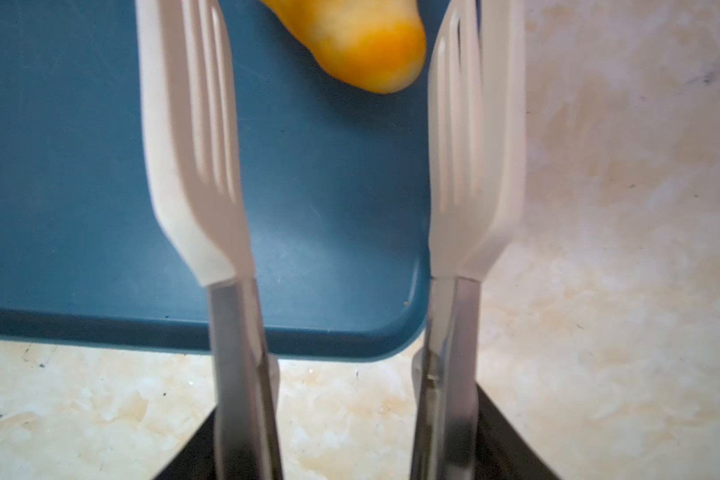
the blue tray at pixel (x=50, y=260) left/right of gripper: left
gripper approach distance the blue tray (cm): 6
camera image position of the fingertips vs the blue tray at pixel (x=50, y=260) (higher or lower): lower
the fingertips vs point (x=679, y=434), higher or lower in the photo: higher
